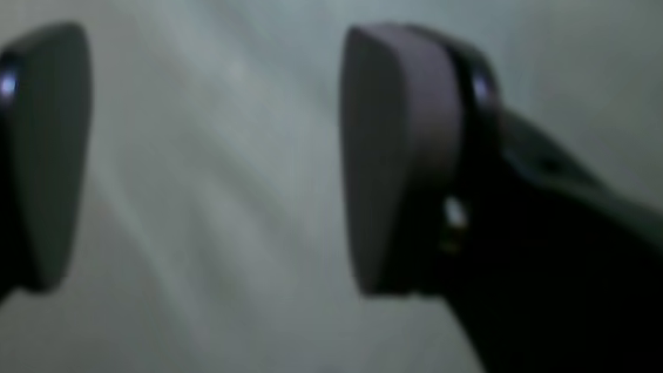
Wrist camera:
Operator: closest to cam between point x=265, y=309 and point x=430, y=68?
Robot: point x=430, y=68
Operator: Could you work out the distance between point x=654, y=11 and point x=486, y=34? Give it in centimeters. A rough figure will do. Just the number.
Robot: 6
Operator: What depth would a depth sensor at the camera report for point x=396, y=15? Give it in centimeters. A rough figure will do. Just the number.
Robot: 24
